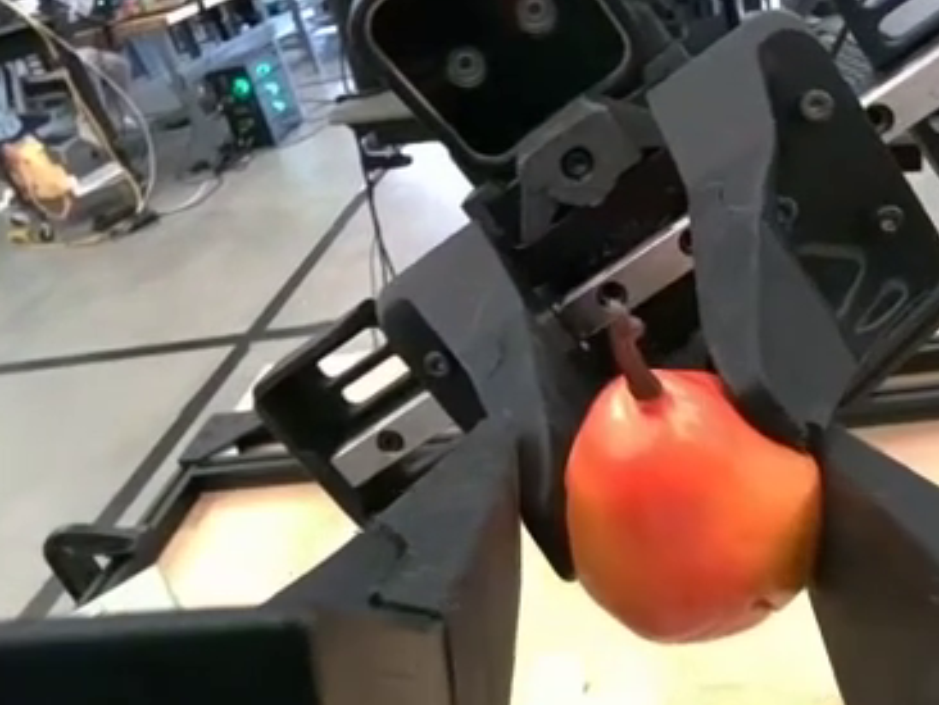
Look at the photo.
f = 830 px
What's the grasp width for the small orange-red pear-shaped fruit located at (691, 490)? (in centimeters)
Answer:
2.9
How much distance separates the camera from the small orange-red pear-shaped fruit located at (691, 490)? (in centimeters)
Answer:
8.6
